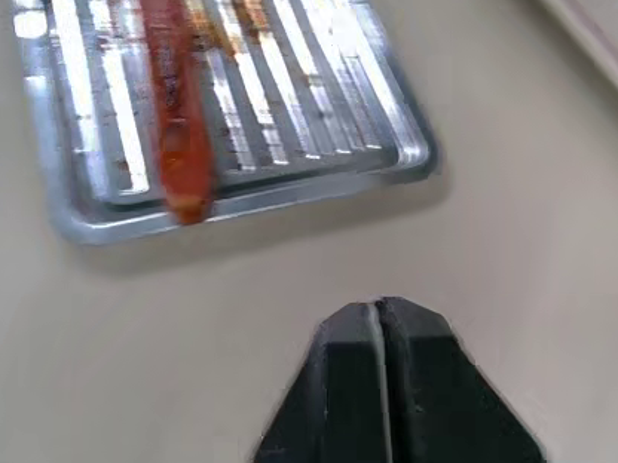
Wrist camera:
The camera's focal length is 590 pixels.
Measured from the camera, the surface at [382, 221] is 9.0 inches away.
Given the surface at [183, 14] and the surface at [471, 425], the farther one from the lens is the surface at [183, 14].
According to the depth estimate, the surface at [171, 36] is 9.3 inches from the camera.
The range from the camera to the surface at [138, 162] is 8.1 inches.
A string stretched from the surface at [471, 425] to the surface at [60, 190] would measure 6.7 inches.
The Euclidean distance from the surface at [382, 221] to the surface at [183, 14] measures 4.5 inches.
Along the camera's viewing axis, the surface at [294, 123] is 9.1 inches out.
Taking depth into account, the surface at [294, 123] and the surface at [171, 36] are 2.3 inches apart.
